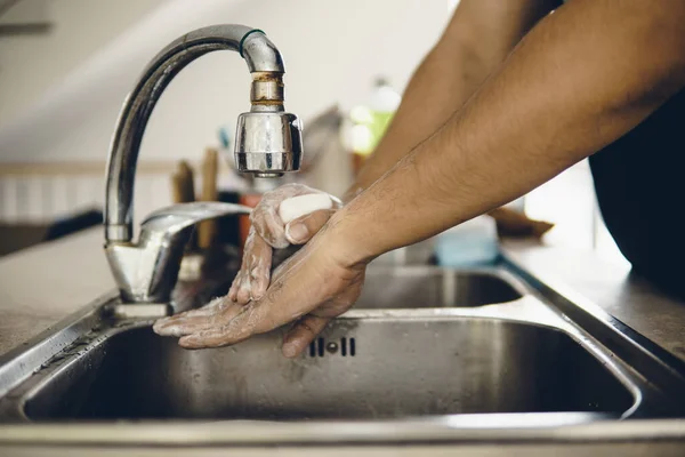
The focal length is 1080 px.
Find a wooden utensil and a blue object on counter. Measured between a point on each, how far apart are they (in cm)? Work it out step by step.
Wooden utensil: pixel (208, 195), depth: about 154.7 cm
Blue object on counter: pixel (468, 243), depth: about 150.4 cm
Offset in the image plane: about 37.5 cm
Depth offset = 154.7 - 150.4 = 4.3 cm
Total distance = sqrt(offset in the image plane^2 + depth offset^2) = sqrt(37.5^2 + 4.3^2) = 37.7 cm
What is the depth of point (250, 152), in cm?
102.8
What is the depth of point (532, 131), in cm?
91.8
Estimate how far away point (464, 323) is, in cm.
116.5
